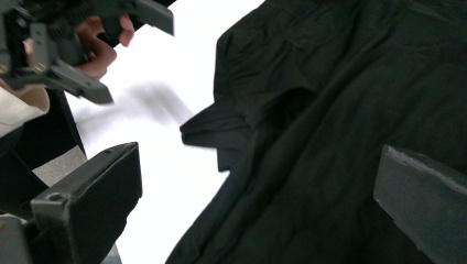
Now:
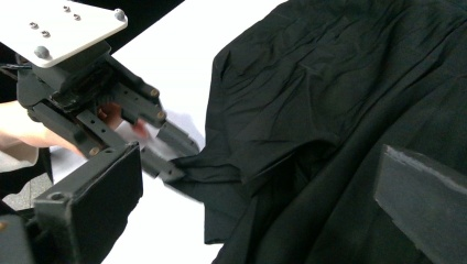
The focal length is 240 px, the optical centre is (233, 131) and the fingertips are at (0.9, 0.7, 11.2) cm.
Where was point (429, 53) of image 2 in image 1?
[381, 29]
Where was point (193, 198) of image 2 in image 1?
[206, 147]
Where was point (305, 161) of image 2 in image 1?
[292, 107]
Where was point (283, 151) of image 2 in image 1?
[275, 95]
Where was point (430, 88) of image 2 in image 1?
[381, 54]
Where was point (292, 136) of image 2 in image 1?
[281, 86]
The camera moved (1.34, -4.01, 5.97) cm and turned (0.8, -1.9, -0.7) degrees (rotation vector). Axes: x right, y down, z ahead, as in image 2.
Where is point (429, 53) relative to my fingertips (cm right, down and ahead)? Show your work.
In image 1: (381, 29)
Lens distortion: small
Without the rotation = (381, 29) rotated by (-0.8, 1.9, 0.7) degrees = (393, 33)
Disparity in x = 393 - 429 = -36 px
Pixels from centre = 393 - 233 = 160 px
Depth = (focal length * move right - pixels from centre * move ahead) / disparity = (240 * 1.34 - 160 * 5.97) / (-36) = (321.6 - 955.2) / (-36) = -633.6 / (-36) = 17.6 cm
Right of the camera = (x - centre x) * depth / focal length = (429 - 233) * 17.6 / 240 = 14.4 cm
Down from the camera = (y - centre y) * depth / focal length = (53 - 131) * 17.6 / 240 = -5.7 cm
From the fingertips = (right, down, depth) - fingertips = (14.4, -5.7, 17.6) - (0.9, 0.7, 11.2) = (13.5, -6.4, 6.4) cm
Between the fingers? no
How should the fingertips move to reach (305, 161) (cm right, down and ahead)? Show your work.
In image 1: (292, 107)
Lens distortion: small
Without the rotation = (292, 107) rotated by (-0.8, 1.9, 0.7) degrees = (301, 111)
Disparity in y = 111 - 161 = -50 px
Pixels from centre = 111 - 131 = -20 px
Depth = (focal length * move down - pixels from centre * move ahead) / disparity = (240 * (-4.01) - (-20) * 5.97) / (-50) = (-962.4 - (-119.4)) / (-50) = -843 / (-50) = 16.9 cm
Right of the camera = (x - centre x) * depth / focal length = (305 - 233) * 16.9 / 240 = 5.1 cm
Down from the camera = (y - centre y) * depth / focal length = (161 - 131) * 16.9 / 240 = 2.1 cm
From the fingertips = (right, down, depth) - fingertips = (5.1, 2.1, 16.9) - (0.9, 0.7, 11.2) = (4.2, 1.4, 5.7) cm
Between the fingers? no
